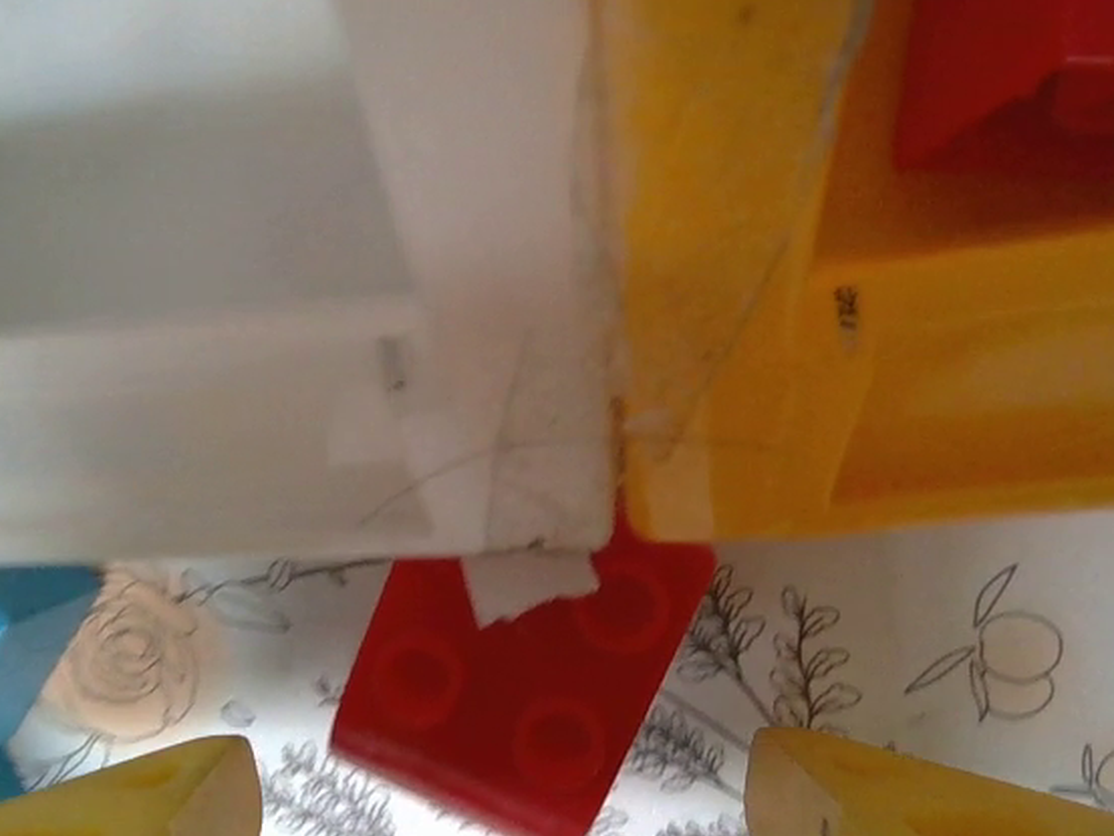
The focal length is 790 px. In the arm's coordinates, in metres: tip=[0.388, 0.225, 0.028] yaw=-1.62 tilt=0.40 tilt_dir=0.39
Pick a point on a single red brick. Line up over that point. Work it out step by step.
Single red brick: pixel (518, 691)
Going straight down, the gripper lands at: (503, 768)
Gap right in the image ≈ 0.003 m
Gap up in the image ≈ 0.012 m
Image right, in the arm's axes = (cos(yaw), sin(yaw)) = (cos(-1.62), sin(-1.62)) = (-0.049, -0.999)
Image up, in the arm's axes = (-sin(yaw), cos(yaw)) = (0.999, -0.049)
Move = gap right × image right + gap up × image up = 0.003 × (-0.049, -0.999) + 0.012 × (0.999, -0.049) = (0.012, -0.004) m
New position = tip + move = (0.388, 0.225) + (0.012, -0.004) = (0.400, 0.221) m
Distance to move = √(0.012² + (-0.004)²) = 0.013 m
Lined up to begin with (within 0.02 m)? 0.013 < 0.02, so yes
